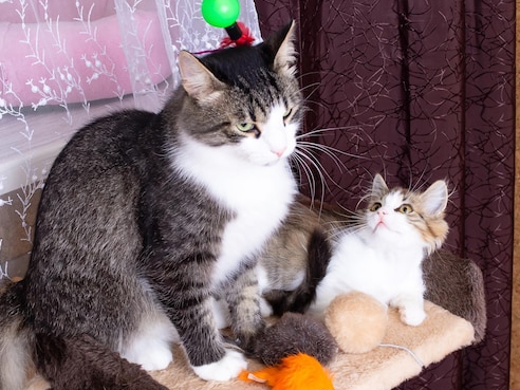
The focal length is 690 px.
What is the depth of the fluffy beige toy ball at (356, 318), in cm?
119.9
